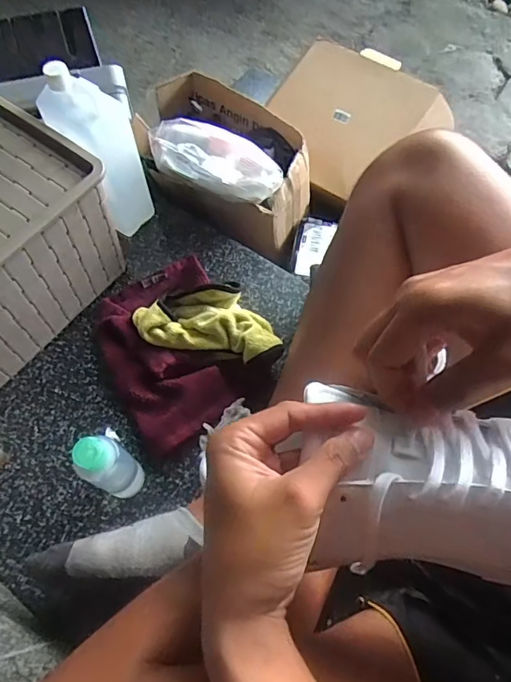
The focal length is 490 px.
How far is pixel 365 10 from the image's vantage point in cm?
142.4

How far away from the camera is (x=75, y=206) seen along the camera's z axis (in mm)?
532

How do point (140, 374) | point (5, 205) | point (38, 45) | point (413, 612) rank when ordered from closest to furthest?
point (413, 612)
point (5, 205)
point (140, 374)
point (38, 45)

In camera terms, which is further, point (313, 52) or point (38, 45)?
point (313, 52)

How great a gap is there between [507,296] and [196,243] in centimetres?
52.0

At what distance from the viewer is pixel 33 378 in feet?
2.025

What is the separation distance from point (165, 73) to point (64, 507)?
110.8 cm

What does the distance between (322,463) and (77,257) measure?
44.2cm

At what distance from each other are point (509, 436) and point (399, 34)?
1.432 meters

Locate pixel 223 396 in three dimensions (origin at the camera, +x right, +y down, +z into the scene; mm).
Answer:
(-39, 67, 588)

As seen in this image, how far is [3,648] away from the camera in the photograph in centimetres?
39.6

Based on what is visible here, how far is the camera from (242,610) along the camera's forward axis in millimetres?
232

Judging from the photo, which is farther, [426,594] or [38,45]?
[38,45]

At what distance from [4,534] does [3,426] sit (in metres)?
0.125

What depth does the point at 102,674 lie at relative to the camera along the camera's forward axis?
0.908 ft

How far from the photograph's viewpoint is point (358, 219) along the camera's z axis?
47.6 cm

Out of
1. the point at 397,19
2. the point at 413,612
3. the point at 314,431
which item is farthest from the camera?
the point at 397,19

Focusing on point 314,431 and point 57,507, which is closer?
point 314,431

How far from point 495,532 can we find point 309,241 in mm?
593

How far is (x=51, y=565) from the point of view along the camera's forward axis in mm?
443

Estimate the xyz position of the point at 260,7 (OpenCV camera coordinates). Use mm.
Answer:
(13, -942, 1374)

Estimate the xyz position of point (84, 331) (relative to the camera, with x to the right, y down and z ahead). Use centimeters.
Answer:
(-22.8, -1.2, 64.8)

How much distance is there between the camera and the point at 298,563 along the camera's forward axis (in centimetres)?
23.9
